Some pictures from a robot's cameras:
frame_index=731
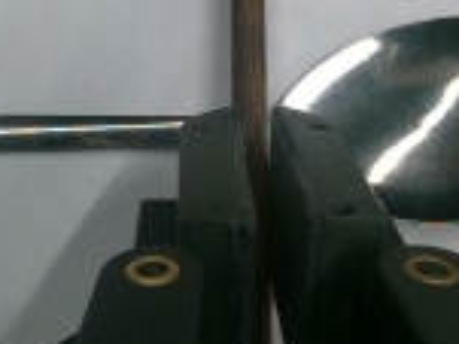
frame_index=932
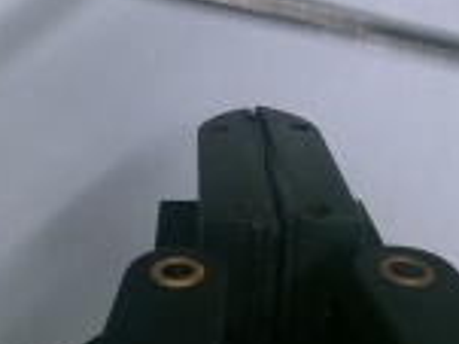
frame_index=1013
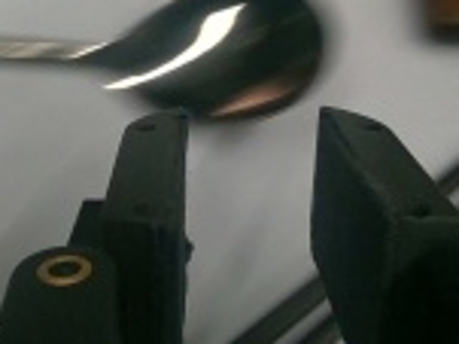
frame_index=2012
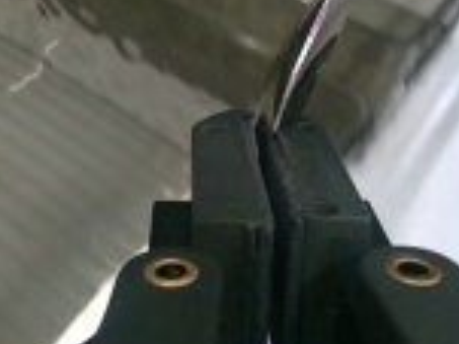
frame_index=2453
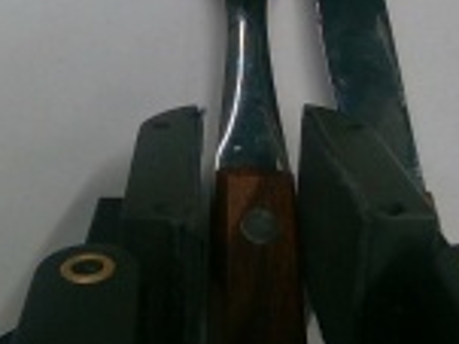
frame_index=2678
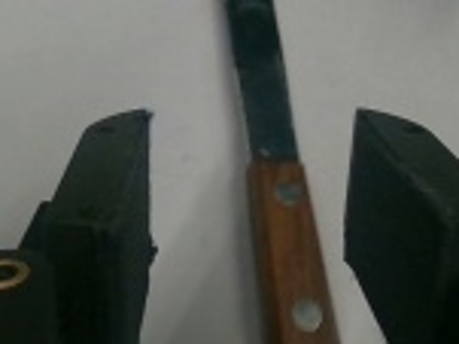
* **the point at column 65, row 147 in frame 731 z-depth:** 11.4 cm
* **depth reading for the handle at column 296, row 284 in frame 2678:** 13.7 cm
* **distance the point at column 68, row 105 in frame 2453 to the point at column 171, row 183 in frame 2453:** 4.8 cm
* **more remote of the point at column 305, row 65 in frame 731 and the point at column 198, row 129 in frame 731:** The point at column 305, row 65 in frame 731
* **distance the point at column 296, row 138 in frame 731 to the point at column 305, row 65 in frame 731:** 3.9 cm
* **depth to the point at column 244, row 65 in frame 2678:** 17.3 cm
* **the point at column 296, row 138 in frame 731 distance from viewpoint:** 8.9 cm
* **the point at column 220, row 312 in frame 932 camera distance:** 6.6 cm
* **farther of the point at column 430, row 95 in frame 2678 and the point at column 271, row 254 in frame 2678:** The point at column 430, row 95 in frame 2678
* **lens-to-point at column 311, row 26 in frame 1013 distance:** 14.8 cm
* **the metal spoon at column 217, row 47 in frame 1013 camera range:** 14.7 cm
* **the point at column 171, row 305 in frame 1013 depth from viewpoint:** 7.5 cm
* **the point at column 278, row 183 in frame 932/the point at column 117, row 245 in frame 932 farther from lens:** The point at column 117, row 245 in frame 932
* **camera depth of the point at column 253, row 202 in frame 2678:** 15.1 cm
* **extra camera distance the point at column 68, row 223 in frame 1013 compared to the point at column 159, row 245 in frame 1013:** 6.6 cm
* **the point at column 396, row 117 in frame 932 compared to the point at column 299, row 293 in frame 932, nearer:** The point at column 299, row 293 in frame 932
